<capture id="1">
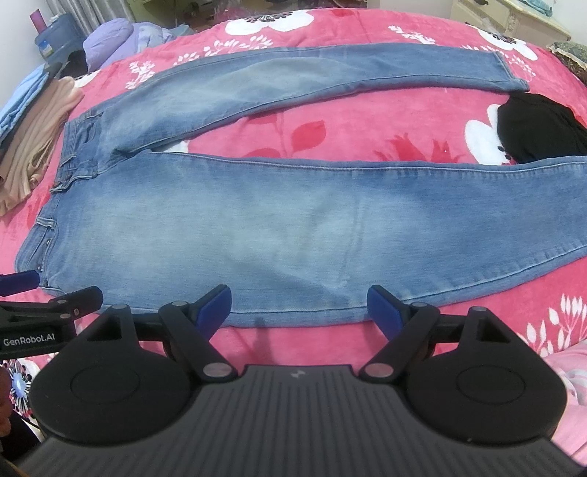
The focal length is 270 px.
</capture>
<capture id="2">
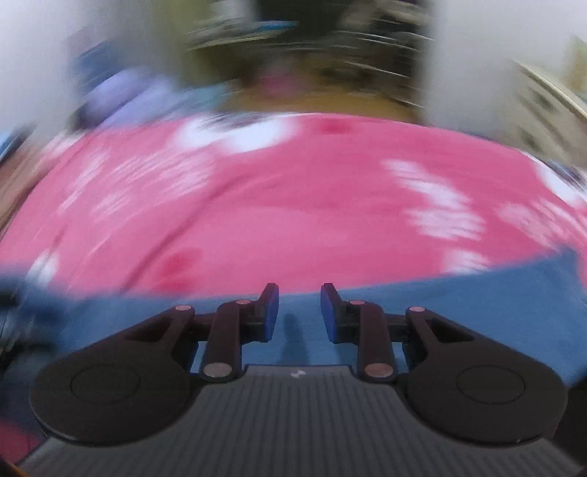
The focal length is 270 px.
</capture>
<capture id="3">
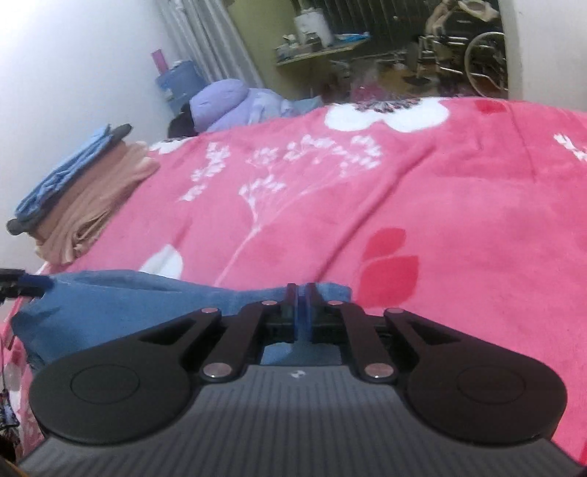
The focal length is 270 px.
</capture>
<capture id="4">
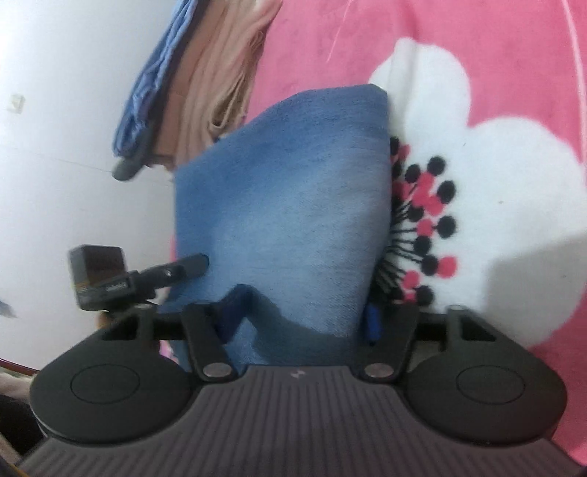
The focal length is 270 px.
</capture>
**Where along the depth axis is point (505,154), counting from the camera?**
95 mm

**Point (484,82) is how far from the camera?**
102 mm

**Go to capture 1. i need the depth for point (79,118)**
394 mm

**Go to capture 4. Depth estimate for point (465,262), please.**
107 mm

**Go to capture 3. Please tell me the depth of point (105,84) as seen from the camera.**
1028 mm

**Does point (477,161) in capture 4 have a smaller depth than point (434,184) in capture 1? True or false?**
true

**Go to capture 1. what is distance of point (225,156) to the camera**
299 mm

